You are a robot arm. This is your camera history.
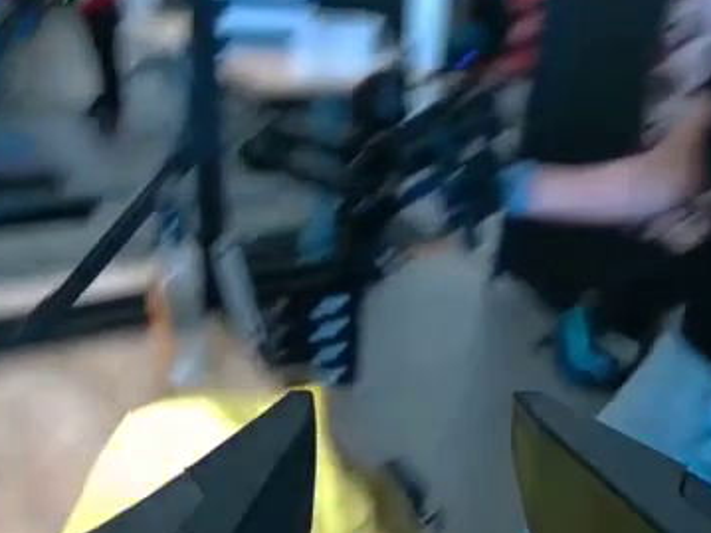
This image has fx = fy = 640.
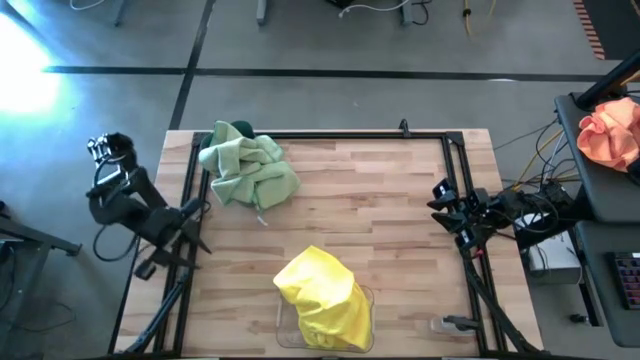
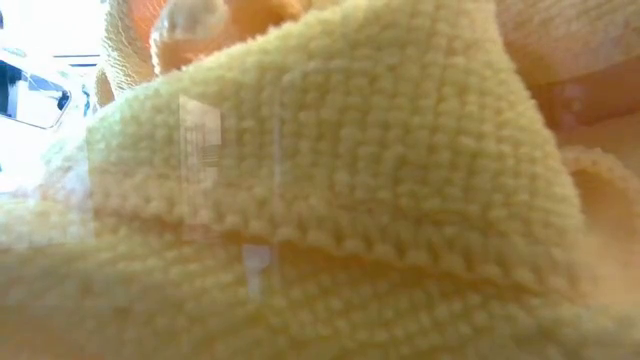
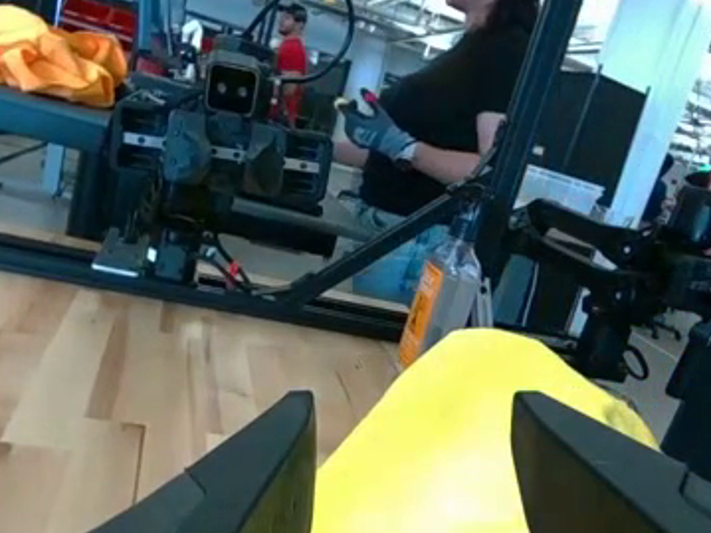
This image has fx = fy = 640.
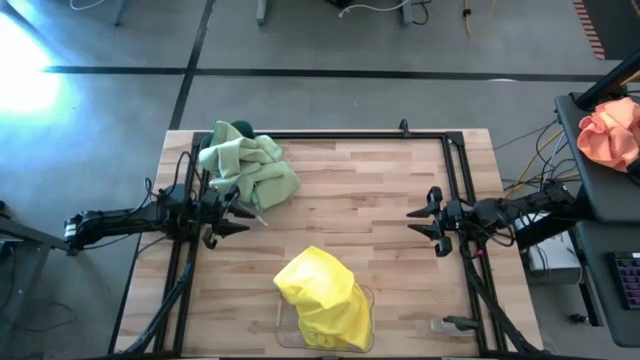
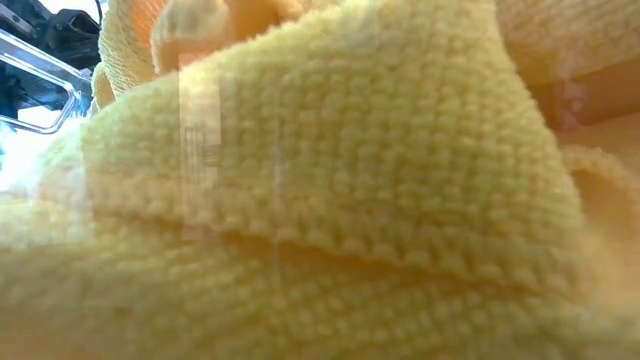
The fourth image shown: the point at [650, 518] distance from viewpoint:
0.06m.
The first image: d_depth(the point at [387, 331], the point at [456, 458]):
0.62m.
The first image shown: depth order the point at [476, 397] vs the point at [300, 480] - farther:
The point at [476, 397].
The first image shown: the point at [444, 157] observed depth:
0.92m.
